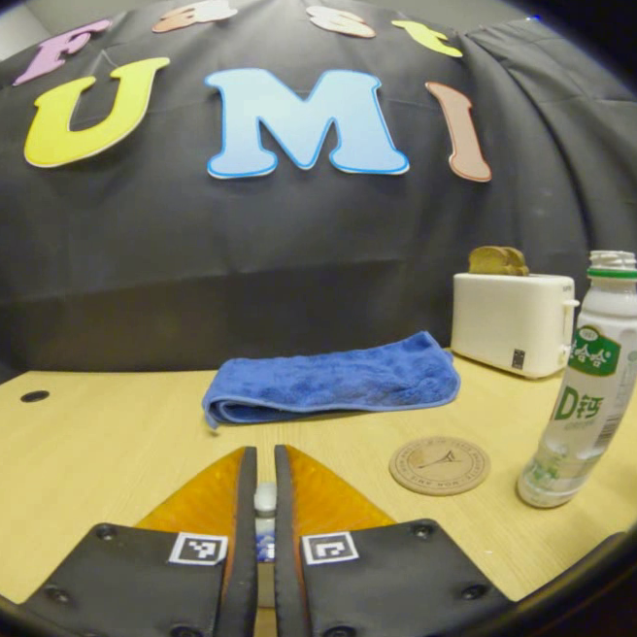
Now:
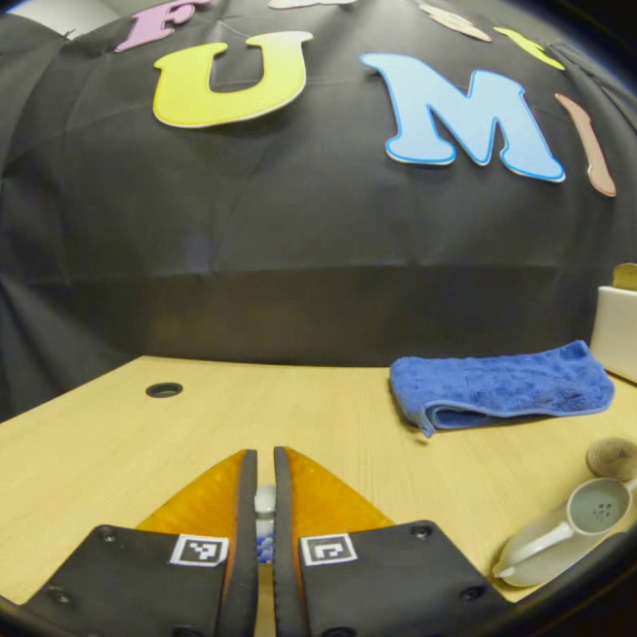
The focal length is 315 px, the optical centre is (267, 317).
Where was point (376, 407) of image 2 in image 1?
[195, 405]
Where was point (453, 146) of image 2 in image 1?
[277, 154]
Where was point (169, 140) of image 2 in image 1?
[34, 178]
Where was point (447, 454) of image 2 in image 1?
[233, 445]
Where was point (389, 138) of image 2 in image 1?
[213, 156]
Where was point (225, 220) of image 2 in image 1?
[74, 248]
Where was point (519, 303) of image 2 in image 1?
[356, 298]
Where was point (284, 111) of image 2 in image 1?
[124, 143]
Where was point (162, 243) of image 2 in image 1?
[29, 271]
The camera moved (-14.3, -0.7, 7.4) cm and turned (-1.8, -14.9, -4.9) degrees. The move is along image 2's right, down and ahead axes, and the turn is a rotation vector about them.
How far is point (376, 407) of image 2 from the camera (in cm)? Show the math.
In image 1: (195, 405)
Lens distortion: too large to triangulate
Depth ≈ 37.5 cm
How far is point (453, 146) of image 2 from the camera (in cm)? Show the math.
In image 1: (277, 154)
Lens distortion: too large to triangulate
Depth ≈ 39.3 cm
